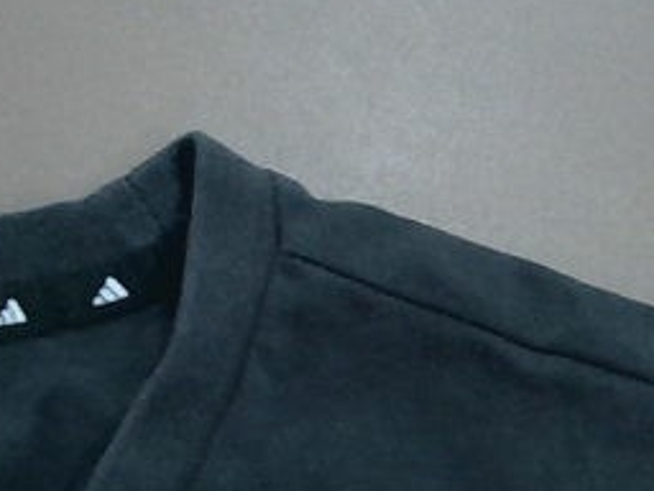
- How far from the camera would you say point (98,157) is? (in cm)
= 24.0
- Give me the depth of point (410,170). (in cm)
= 24.9
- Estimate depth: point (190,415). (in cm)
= 20.2
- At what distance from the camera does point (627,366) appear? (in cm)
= 22.6
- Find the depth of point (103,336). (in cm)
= 21.7
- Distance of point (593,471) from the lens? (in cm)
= 21.5
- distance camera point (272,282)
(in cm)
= 21.5
